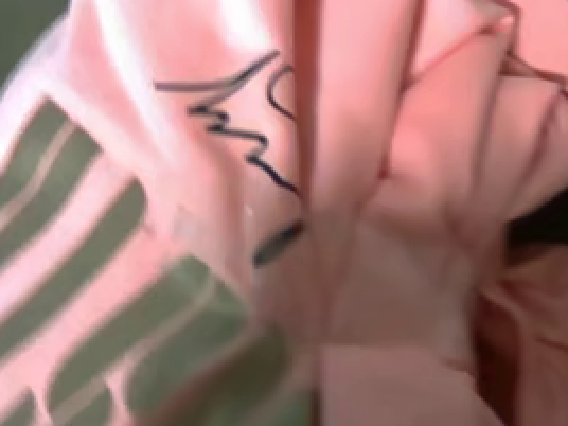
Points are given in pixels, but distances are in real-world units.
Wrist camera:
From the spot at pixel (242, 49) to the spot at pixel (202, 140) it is 1.8 cm.
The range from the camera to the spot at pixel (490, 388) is 11.6 cm.
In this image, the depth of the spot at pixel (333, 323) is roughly 11.2 cm.
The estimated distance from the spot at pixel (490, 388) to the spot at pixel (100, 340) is 6.7 cm.
